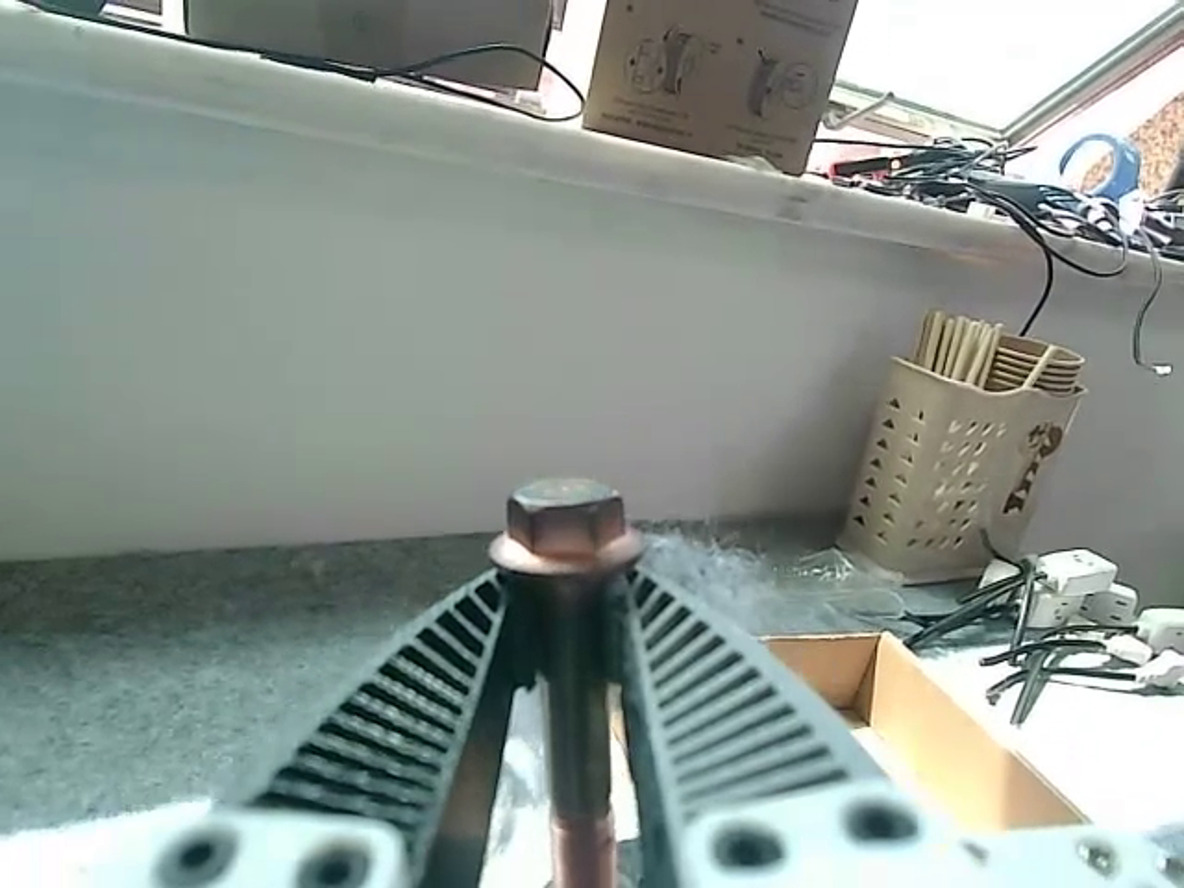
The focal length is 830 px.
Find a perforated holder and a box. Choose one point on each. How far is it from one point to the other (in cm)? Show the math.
Perforated holder: at (959, 454), depth ≈ 59.4 cm
Box: at (716, 78), depth ≈ 56.2 cm
Offset in the image plane ≈ 30.8 cm
Depth offset = 59.4 − 56.2 = 3.2 cm
Distance = √(offset in the image plane² + depth offset²) = √(30.8² + 3.2²) = 31.0 cm
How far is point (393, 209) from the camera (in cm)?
46.1
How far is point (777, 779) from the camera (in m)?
0.079
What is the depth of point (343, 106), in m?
0.412
